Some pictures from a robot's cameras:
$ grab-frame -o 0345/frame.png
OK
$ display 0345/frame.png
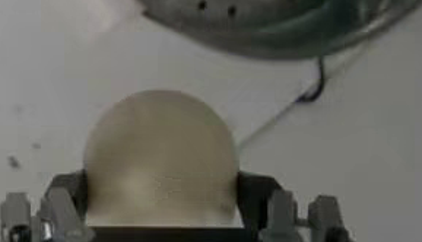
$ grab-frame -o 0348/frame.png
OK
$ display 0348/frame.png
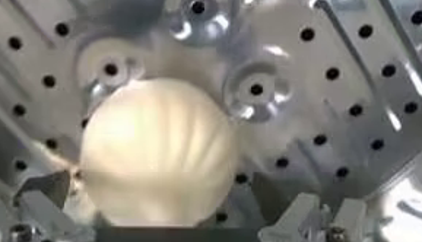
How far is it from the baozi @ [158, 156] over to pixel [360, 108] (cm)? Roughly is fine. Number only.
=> 11
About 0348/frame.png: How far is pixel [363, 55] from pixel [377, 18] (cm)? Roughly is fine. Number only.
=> 2
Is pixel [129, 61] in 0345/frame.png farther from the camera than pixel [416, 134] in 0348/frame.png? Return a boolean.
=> True
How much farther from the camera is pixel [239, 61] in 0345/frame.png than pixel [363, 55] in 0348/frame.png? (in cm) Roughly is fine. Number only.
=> 30
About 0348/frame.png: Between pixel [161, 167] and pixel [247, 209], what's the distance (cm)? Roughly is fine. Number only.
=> 8
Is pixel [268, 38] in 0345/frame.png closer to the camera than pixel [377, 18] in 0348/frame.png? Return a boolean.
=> False
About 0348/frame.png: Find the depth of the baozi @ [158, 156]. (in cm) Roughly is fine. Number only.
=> 23
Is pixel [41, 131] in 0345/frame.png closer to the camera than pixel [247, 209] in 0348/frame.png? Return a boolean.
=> False
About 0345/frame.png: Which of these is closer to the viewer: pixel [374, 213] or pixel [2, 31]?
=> pixel [2, 31]
